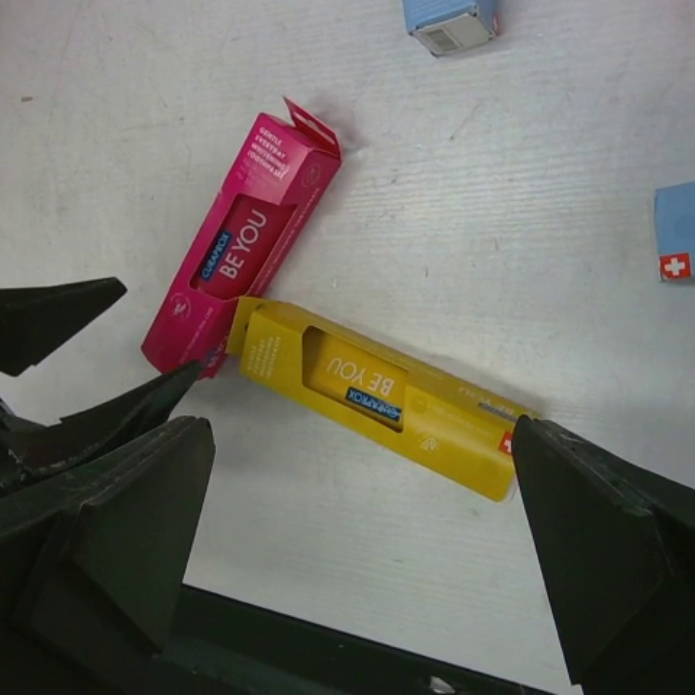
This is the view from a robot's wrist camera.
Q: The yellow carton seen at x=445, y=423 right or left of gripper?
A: right
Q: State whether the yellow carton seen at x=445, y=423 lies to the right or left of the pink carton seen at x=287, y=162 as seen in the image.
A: right
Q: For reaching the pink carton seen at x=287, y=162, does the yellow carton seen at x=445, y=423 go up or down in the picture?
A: up
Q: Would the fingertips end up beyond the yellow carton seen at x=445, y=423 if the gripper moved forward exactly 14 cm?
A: yes
